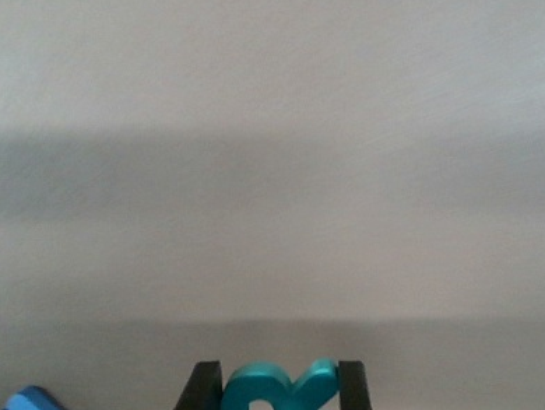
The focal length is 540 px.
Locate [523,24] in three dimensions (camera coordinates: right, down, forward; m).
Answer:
(0.089, -0.064, 0.184)

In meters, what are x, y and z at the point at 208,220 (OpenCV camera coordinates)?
(-0.023, 0.006, 0.204)

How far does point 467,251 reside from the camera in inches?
7.77

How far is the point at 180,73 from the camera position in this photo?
0.197 m

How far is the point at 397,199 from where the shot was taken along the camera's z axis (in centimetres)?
19.7

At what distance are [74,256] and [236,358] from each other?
73 millimetres

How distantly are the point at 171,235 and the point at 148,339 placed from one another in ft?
0.137

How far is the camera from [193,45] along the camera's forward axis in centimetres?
19.5

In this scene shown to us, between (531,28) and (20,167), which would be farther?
(20,167)

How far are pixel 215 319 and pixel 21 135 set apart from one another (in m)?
0.099

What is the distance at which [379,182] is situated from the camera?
19.7 cm

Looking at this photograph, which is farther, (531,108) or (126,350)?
(126,350)

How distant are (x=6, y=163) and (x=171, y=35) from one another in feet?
0.256

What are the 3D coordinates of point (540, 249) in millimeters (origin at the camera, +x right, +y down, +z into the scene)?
(100, 17, 195)

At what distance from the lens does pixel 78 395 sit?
219 mm

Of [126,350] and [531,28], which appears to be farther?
[126,350]

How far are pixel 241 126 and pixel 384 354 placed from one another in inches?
4.01

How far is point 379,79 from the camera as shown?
0.191 meters

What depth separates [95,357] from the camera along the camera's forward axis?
0.709ft

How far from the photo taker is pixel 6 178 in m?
0.209

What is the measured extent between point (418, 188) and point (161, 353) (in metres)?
0.116
